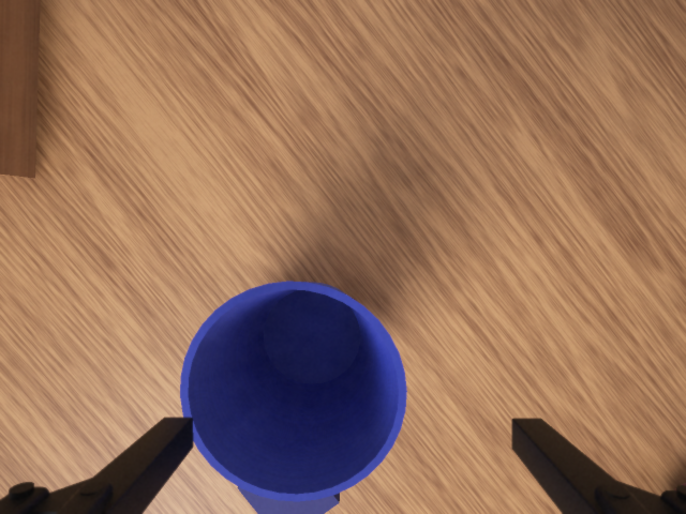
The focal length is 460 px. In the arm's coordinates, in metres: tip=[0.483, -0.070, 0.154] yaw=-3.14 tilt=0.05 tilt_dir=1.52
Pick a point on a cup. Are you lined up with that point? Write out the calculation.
Cup: pixel (294, 391)
Spot straight below the gripper: (351, 343)
Error right in the picture: about -0.030 m
Error up in the picture: about -0.022 m
Picture right, in the arm's axes = (cos(yaw), sin(yaw)) = (cos(-3.14), sin(-3.14)) = (-1.000, -0.002)
Picture up, in the arm's axes = (-sin(yaw), cos(yaw)) = (0.002, -1.000)
Move = error right * picture right + error up * picture up = -0.030 * (-1.000, -0.002) + (-0.022) * (0.002, -1.000) = (0.030, 0.022) m
Target = tip + move = (0.483, -0.070) + (0.030, 0.022) = (0.513, -0.048) m
Length of the move = sqrt(0.030^2 + 0.022^2) = 0.037 m
Lined up (within 0.02 m)? 0.037 >= 0.02, so no
